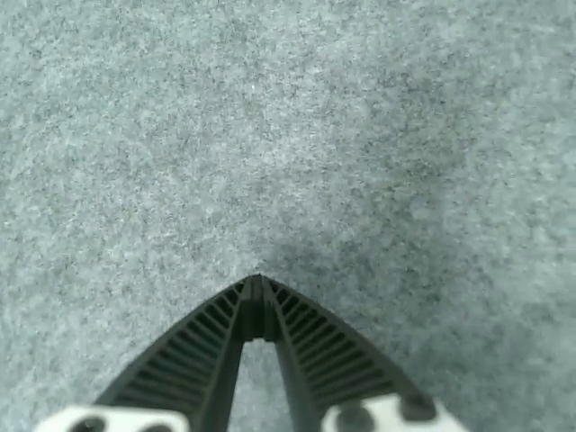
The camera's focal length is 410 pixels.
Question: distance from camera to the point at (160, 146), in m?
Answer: 0.182 m

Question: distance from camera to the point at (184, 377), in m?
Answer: 0.087 m

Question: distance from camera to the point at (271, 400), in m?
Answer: 0.146 m

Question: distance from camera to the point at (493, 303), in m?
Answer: 0.144 m

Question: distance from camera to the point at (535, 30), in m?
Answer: 0.169 m

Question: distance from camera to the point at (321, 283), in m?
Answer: 0.156 m

